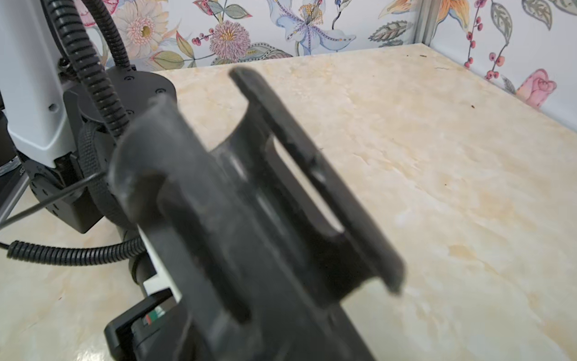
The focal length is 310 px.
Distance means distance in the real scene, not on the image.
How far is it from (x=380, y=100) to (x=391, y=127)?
3.03 inches

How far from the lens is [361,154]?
40.5 centimetres

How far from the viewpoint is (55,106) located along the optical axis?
7.09 inches

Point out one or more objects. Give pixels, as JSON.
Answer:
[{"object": "stiff-looking clip", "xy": [256, 210]}]

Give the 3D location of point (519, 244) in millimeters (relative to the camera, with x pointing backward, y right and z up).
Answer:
(-316, 209, -51)

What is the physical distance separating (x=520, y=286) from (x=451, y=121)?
0.237m

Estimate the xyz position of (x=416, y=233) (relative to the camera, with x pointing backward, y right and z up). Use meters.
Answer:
(-0.321, 0.121, -0.044)

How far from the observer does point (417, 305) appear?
0.274m

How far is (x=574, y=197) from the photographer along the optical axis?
35.9 cm

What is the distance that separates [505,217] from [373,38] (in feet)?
1.636

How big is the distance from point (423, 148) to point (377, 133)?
6.0 cm

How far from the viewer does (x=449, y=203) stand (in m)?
0.350

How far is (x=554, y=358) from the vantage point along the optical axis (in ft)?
0.829

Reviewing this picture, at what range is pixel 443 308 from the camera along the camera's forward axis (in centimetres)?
27.3

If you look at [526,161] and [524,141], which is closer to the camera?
[526,161]

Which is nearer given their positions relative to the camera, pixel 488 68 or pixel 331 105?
pixel 331 105

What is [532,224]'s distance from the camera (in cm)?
33.2

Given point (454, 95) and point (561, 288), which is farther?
point (454, 95)
